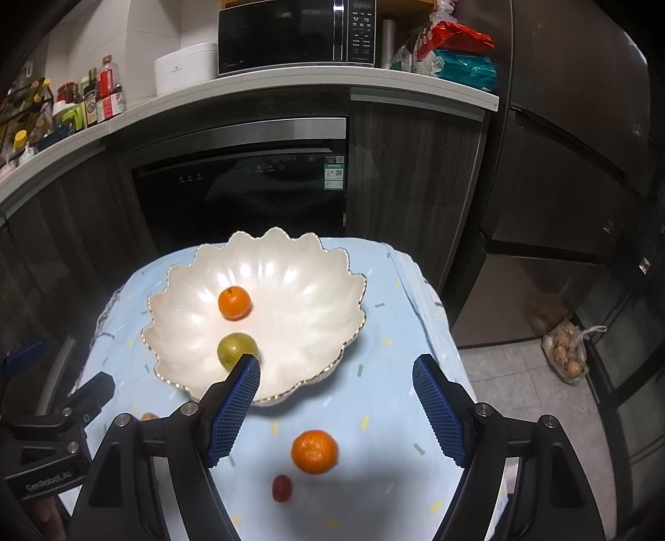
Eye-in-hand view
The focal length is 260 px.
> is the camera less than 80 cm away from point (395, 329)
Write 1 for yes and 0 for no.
1
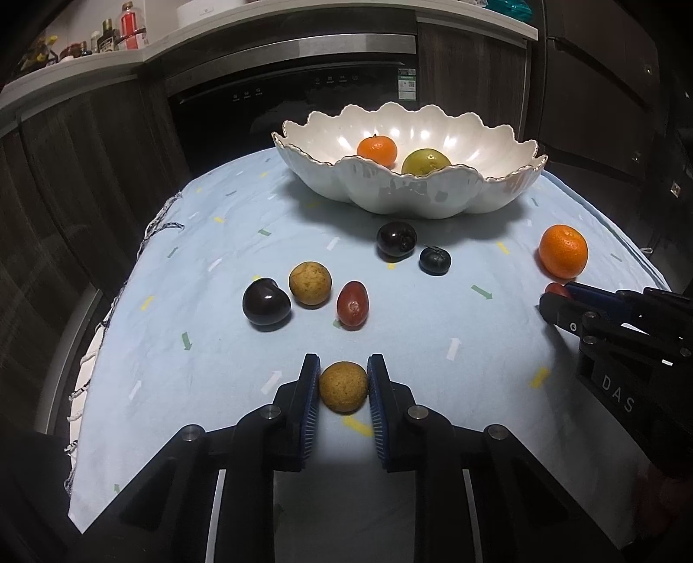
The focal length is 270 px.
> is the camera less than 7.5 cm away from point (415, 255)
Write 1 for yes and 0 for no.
0
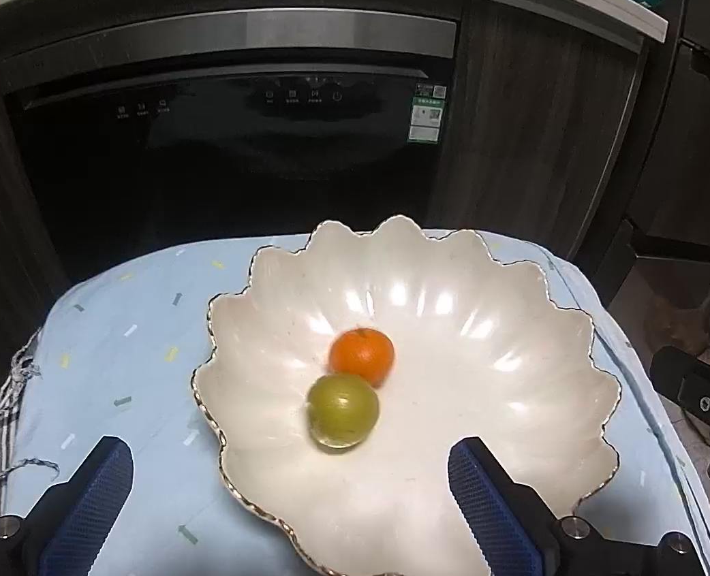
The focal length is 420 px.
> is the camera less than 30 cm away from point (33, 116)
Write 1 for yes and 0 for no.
0
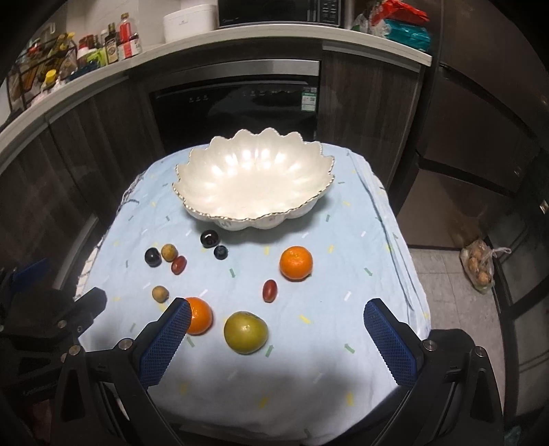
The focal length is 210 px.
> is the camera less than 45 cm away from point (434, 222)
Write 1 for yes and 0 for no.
0
